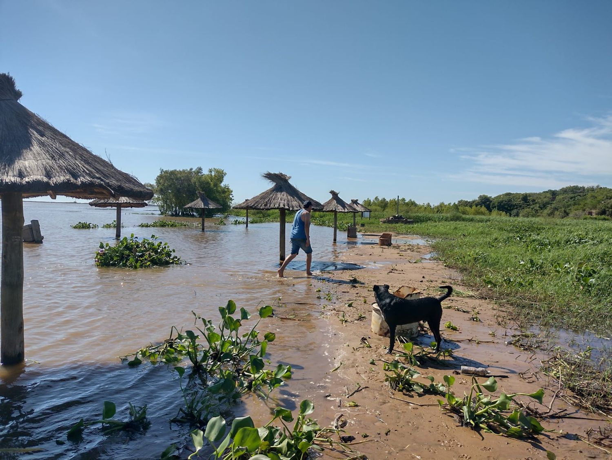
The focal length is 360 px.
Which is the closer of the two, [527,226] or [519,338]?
[519,338]

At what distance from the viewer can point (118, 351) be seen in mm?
4738

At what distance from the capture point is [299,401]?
3.54 meters

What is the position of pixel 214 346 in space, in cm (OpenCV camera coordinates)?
(-105, 133, 415)

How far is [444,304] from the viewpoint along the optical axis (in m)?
6.99

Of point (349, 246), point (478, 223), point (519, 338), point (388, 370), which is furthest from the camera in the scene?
point (478, 223)

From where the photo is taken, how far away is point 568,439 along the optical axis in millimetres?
2902

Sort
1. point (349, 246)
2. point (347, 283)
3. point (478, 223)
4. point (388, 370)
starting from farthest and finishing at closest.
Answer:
point (478, 223) → point (349, 246) → point (347, 283) → point (388, 370)

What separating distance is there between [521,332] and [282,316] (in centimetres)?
377

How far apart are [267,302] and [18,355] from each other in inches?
158

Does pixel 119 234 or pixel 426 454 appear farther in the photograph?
pixel 119 234

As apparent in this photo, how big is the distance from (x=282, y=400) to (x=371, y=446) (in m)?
1.05

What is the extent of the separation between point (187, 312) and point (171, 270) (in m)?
4.59

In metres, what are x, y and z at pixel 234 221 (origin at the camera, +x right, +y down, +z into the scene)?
(-7.31, -0.90, 36.88)

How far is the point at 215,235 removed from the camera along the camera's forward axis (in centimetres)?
2339

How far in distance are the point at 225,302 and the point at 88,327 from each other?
2.41 metres

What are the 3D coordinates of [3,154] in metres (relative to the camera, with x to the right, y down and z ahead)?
(-3.13, -0.78, 3.74)

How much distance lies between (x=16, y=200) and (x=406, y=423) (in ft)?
14.7

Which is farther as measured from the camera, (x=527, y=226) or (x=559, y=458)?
(x=527, y=226)

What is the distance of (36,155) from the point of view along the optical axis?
151 inches

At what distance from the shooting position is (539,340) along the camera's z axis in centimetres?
506

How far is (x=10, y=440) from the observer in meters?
2.89

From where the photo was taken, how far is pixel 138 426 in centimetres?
307
